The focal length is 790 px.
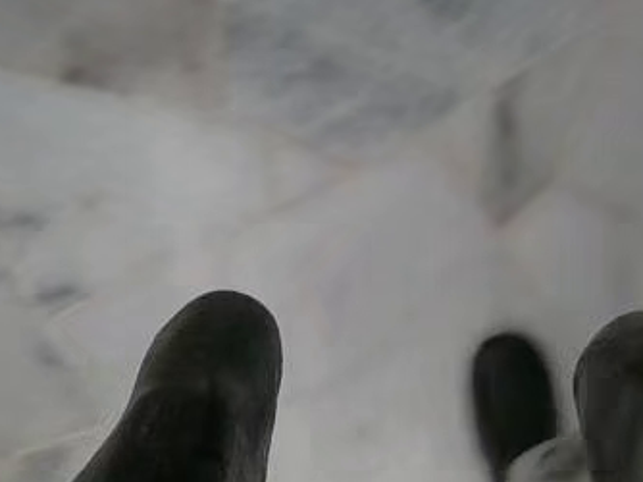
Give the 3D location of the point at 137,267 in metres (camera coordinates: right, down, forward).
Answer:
(-0.157, 0.024, 0.685)

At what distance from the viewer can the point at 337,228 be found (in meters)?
0.657

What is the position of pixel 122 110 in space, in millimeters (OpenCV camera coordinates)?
(-169, -109, 692)

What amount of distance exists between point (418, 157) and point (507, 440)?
0.241 m

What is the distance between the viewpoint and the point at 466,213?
64.0 cm

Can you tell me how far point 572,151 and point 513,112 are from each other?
0.057 meters

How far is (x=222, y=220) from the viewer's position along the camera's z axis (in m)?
0.674

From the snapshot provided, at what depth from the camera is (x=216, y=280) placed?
0.673 m

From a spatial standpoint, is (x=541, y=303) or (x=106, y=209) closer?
(x=541, y=303)

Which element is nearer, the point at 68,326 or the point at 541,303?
the point at 541,303

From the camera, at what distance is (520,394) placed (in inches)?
23.98

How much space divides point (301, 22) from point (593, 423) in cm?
61.0

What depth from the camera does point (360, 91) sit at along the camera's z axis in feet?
2.159

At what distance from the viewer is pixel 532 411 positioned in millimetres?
603

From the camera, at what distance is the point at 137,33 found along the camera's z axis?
0.692 metres

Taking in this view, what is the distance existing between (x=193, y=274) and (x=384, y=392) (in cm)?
19.1

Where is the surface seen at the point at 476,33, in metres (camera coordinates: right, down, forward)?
(0.126, -0.167, 0.644)

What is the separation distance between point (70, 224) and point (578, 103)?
0.441m

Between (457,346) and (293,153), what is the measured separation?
21.0 centimetres

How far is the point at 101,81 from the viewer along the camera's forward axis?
69.6cm
